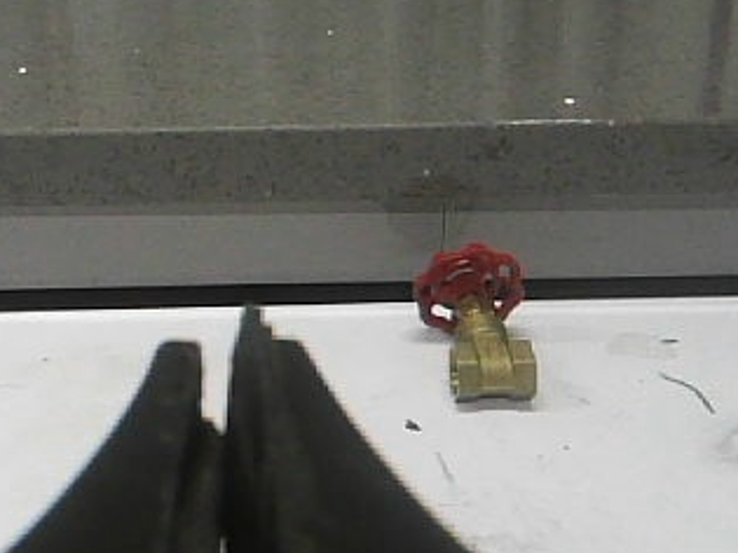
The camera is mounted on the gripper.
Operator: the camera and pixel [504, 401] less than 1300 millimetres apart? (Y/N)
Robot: Y
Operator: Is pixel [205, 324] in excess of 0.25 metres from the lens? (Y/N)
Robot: Y
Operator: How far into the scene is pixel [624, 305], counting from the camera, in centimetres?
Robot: 59.5 centimetres
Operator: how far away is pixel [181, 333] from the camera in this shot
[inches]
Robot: 21.8 inches
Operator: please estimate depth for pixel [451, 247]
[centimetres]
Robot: 58.9 centimetres
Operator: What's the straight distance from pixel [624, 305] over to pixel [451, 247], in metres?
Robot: 0.089 metres
